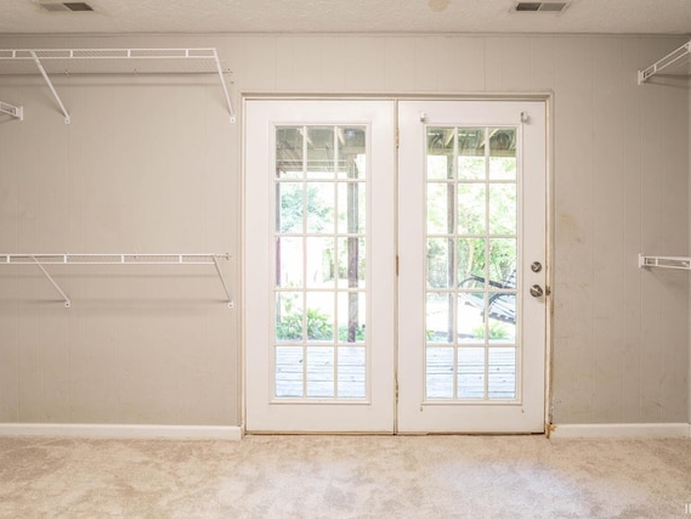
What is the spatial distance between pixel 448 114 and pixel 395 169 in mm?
443

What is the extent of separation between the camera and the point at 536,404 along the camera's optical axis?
2.63 metres

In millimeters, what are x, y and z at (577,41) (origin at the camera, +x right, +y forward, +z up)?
(1326, 2597, 1244)

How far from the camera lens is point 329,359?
2631 mm

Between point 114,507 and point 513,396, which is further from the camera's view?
point 513,396

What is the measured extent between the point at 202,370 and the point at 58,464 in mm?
812

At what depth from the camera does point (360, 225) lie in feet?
8.61

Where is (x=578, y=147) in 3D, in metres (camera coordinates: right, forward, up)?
(1.34, 2.60, 0.64)

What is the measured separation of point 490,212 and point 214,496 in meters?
2.05

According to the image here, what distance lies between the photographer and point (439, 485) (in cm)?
209

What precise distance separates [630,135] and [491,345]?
1.44 meters

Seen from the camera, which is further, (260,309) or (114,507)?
(260,309)

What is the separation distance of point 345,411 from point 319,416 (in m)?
0.15

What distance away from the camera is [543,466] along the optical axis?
7.50ft

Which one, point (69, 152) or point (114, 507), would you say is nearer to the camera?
point (114, 507)

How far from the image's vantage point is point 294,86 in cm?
256

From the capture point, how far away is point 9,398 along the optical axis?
257cm

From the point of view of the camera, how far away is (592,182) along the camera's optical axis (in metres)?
2.61

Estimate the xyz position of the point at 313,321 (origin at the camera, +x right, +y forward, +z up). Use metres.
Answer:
(-0.19, 2.63, -0.36)

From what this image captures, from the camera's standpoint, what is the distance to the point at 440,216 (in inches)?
103

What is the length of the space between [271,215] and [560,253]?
1.68 metres
